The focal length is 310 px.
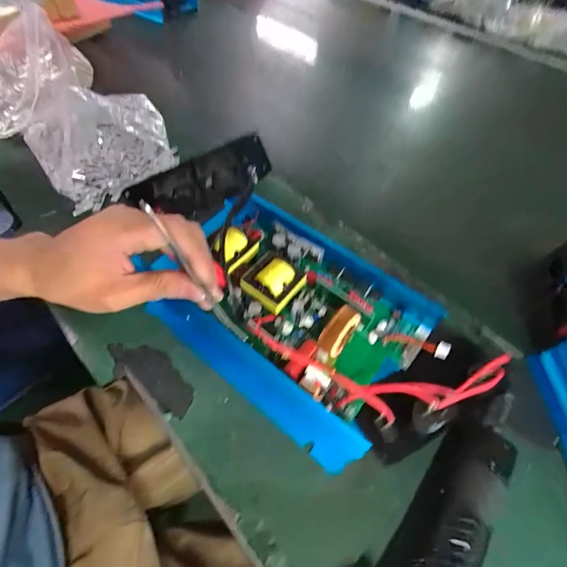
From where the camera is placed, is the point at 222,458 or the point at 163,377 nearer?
the point at 222,458

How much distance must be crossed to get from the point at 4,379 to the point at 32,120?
634 mm

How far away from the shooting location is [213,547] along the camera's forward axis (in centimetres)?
37.6

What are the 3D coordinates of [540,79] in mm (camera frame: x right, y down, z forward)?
(582, -463, 701)

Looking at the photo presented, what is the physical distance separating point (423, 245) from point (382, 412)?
1044 mm

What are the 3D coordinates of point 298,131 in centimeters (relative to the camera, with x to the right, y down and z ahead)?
(6.1, -61.5, 125.5)

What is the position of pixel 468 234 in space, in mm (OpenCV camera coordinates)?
(598, -159, 1002)

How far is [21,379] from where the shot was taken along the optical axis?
2.520 ft

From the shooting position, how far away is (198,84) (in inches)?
33.72

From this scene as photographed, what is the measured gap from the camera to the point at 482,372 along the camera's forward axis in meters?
0.21

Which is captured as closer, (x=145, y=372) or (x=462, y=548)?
(x=462, y=548)

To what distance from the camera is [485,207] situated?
0.94 metres

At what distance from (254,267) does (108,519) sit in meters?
0.29

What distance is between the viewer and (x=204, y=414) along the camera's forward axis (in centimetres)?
26.3

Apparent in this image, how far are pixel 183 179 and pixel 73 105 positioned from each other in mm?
312

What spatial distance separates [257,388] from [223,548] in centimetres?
27.7

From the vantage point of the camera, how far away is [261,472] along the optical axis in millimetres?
242

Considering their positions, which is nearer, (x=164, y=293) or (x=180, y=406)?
(x=164, y=293)

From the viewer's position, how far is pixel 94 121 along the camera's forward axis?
44.8 centimetres

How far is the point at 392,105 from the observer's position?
3.612ft

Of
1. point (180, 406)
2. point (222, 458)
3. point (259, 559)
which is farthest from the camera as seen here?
point (180, 406)

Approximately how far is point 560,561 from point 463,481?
0.269ft

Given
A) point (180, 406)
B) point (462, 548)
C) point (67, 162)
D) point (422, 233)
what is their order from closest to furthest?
point (462, 548) → point (180, 406) → point (67, 162) → point (422, 233)
